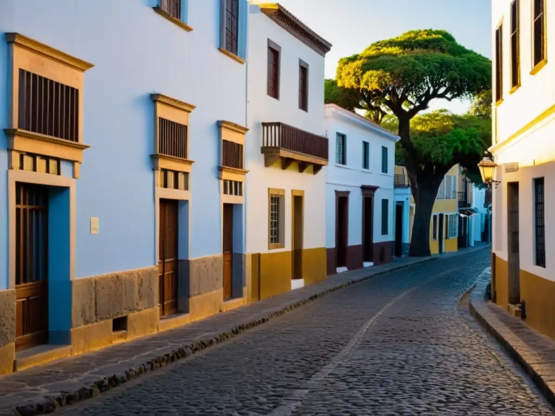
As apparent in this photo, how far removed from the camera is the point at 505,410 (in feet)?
25.2

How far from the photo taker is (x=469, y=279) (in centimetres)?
2725

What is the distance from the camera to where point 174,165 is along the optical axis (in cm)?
1361

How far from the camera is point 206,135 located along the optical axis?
1542 cm

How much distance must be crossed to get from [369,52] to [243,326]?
90.8 ft

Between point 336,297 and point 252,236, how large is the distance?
327 centimetres

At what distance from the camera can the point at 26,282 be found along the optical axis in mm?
9781

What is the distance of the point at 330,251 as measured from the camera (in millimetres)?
27359

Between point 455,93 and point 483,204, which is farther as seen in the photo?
point 483,204

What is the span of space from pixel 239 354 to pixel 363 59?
28.6 metres

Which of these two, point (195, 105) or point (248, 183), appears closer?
point (195, 105)

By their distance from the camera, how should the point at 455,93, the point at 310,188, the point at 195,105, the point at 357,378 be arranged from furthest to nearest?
1. the point at 455,93
2. the point at 310,188
3. the point at 195,105
4. the point at 357,378

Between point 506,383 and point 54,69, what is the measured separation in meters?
6.38

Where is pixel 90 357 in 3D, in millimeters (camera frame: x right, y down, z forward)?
(-2304, 1842, 10125)

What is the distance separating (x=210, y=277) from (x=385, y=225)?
21.3 metres

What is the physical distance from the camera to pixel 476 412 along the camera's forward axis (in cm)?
754

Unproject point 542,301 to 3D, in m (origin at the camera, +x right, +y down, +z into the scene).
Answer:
(4.01, 1.42, 12.41)

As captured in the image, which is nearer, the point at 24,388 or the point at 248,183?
the point at 24,388

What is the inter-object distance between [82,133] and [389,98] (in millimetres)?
29296

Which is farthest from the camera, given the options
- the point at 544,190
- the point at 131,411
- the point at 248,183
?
the point at 248,183

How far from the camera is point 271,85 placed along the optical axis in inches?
803

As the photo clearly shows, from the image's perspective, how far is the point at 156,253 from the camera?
13.0 metres

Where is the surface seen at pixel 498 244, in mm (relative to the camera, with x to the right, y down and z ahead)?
(4781, 790, 17719)
